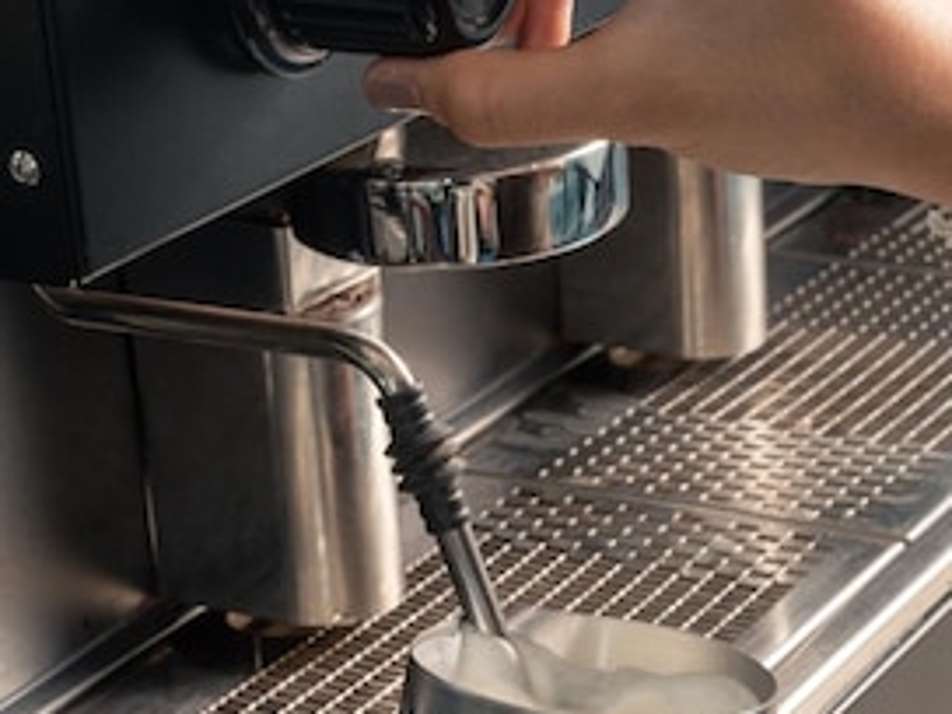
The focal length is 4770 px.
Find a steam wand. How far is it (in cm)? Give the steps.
Pixel: (327, 344)
Endpoints: (40, 285), (509, 638)
Apparent span = √((509 - 40)² + (638 - 285)²) = 587 px
True span ≈ 12.1 cm
Depth = focal length · true span / apparent span = 4770 · 12.1 / 587 = 98.3 cm
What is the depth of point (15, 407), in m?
1.287
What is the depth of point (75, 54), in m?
0.960
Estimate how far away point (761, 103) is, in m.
0.964
